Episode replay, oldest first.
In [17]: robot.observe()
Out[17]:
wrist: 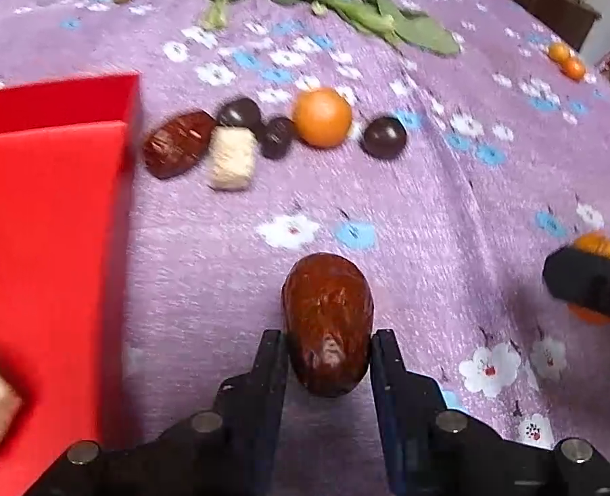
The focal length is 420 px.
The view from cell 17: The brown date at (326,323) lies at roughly 11.4 centimetres from the camera.
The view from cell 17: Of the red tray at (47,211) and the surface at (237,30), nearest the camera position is the red tray at (47,211).
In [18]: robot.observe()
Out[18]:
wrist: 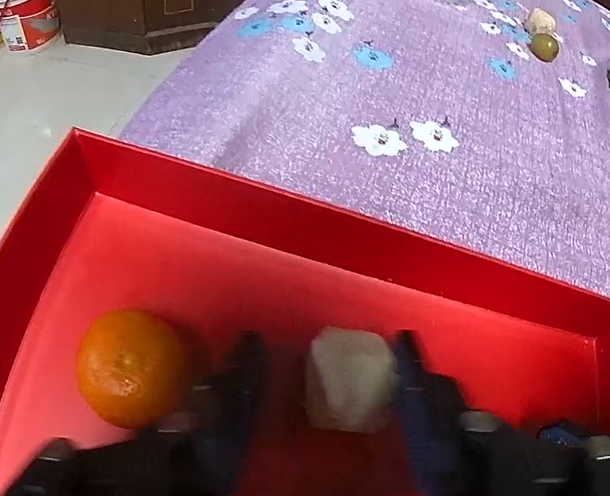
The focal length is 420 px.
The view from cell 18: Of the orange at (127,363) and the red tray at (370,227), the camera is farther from the red tray.
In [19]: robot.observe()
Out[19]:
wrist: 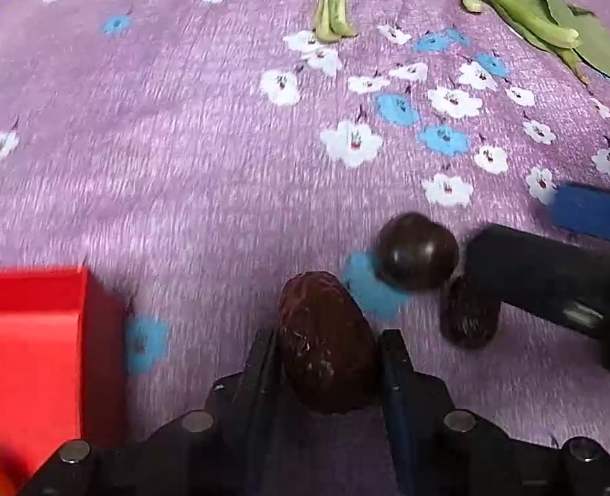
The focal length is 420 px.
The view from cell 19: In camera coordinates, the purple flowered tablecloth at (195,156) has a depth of 17.1 centimetres.
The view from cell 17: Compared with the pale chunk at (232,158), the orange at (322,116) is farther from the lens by 3.1 centimetres.
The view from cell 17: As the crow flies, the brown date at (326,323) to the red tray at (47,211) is 15.2 centimetres.
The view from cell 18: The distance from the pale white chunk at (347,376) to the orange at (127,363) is 5.7 centimetres.
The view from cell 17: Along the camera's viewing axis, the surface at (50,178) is 18.8 centimetres out.
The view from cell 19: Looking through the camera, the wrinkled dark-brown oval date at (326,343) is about 11.1 centimetres away.
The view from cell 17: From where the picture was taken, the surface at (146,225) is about 18.3 centimetres away.
